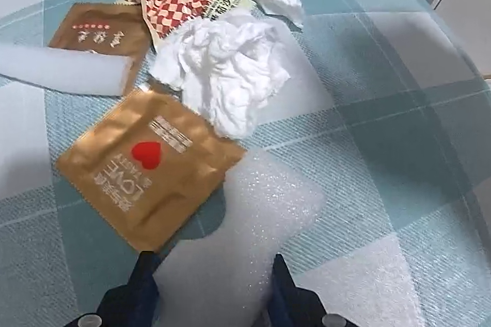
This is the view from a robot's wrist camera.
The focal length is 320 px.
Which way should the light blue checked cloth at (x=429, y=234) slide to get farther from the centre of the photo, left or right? right
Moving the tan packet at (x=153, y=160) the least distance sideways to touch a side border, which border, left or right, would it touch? left
